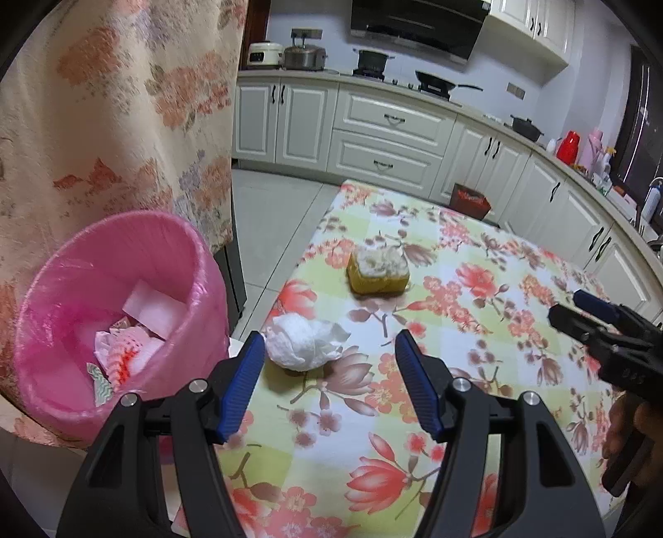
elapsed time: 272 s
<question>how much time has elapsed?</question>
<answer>272 s have elapsed.</answer>
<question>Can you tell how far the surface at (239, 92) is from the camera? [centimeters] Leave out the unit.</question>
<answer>134.8</answer>
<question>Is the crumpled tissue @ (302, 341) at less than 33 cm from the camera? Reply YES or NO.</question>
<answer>YES</answer>
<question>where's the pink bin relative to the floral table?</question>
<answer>next to it, on the left</answer>
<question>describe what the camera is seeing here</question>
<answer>A black gripper with blue pads reaches over a floral tablecloth holding a crumpled white item and a yellow and white block, with a pink lined bin at left and a kitchen with pale cabinets behind.</answer>
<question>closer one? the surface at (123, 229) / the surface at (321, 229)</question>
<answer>surface at (123, 229)</answer>
